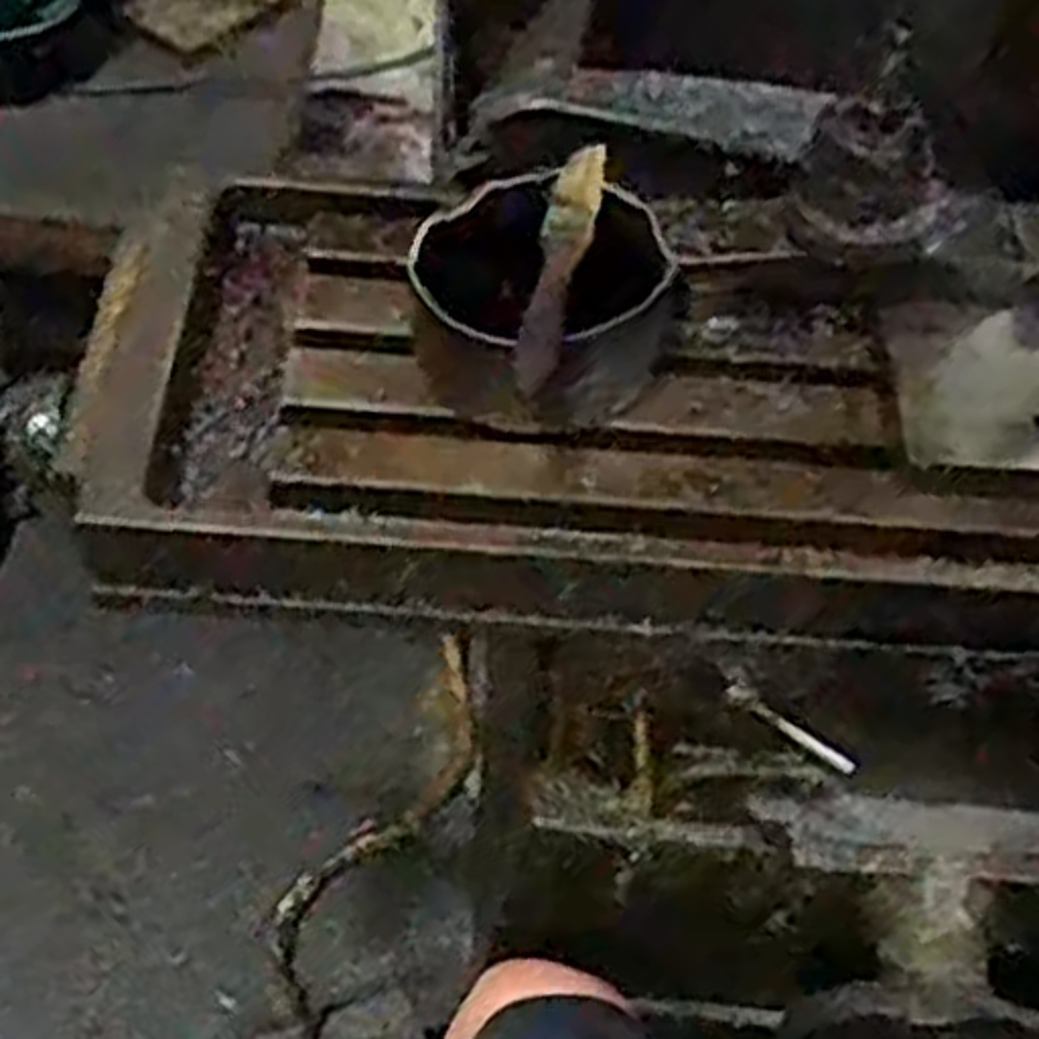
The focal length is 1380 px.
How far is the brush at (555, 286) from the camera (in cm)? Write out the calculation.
Edge pixels: (588, 145), (528, 399)
Real size across the line of sight ≈ 10.9 cm
Apparent size = √((588 − 528)² + (399 − 145)²) = 261 px
Distance = focal length × real size / apparent size = 1380 × 10.9 / 261 = 57.6 cm
